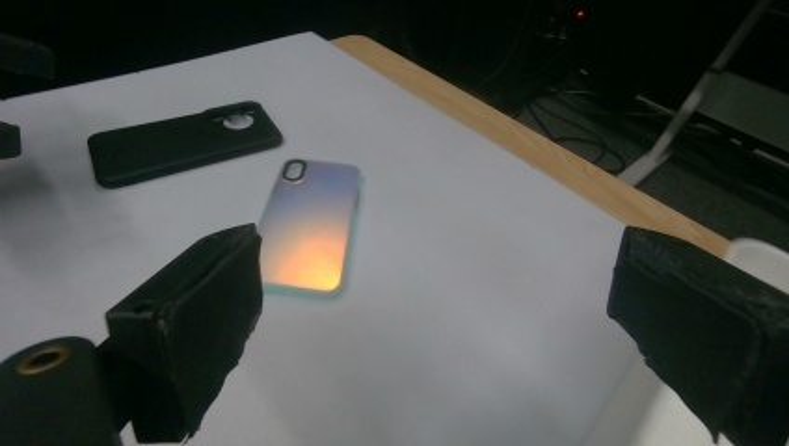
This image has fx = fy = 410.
Q: which one is more distant the white case at pixel (758, 255) or the iridescent phone case at pixel (311, 227)
A: the iridescent phone case
Q: Measure the width of the iridescent phone case at pixel (311, 227) from the image. In cm, please.
A: 7.4 centimetres
